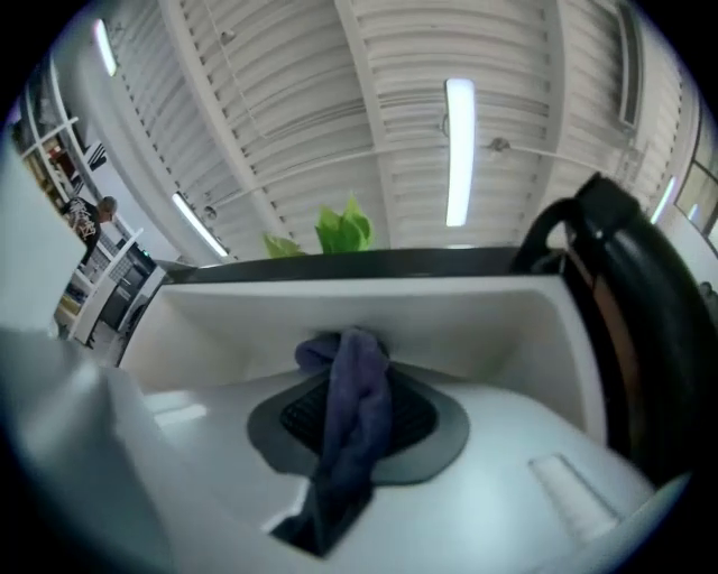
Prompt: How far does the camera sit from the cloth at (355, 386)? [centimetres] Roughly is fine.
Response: I'd estimate 8 cm.

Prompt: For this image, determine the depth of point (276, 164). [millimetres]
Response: It's roughly 1543 mm from the lens.

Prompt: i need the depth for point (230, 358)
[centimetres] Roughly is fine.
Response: Roughly 23 cm from the viewpoint.

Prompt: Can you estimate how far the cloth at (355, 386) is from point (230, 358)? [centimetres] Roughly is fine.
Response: Somewhere around 27 cm.

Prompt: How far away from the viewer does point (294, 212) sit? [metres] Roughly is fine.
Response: 2.04 m.

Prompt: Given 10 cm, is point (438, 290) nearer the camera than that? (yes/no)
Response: yes

